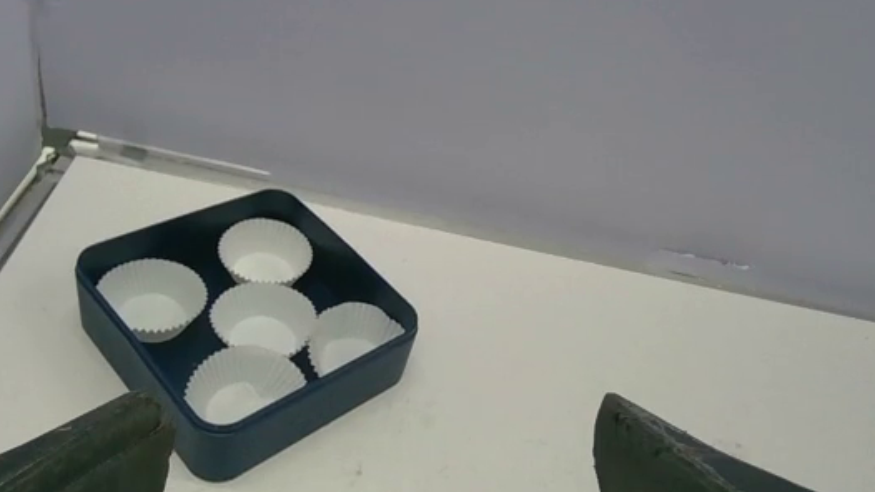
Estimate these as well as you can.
distance from fingertips to the dark blue box @ (218, 447): 31.2cm
